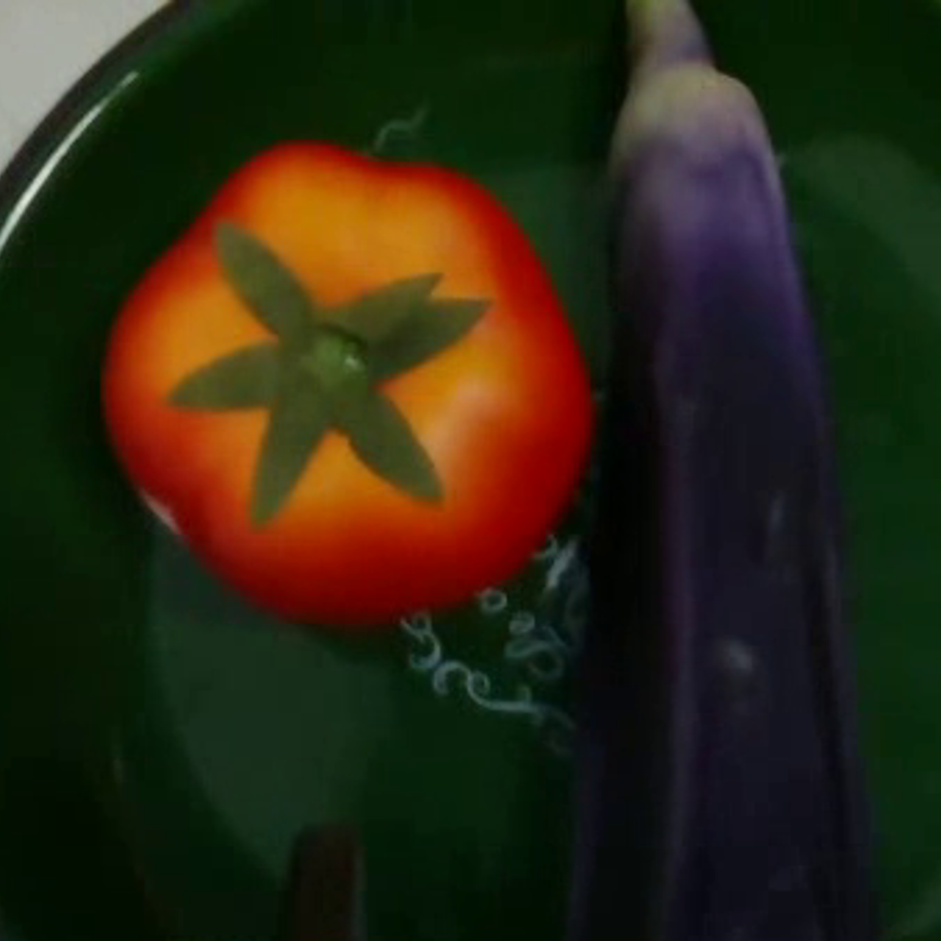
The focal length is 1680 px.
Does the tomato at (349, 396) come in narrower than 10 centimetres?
Yep
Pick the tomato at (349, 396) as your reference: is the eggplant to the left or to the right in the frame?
Right
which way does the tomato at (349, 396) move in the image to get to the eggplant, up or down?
Down
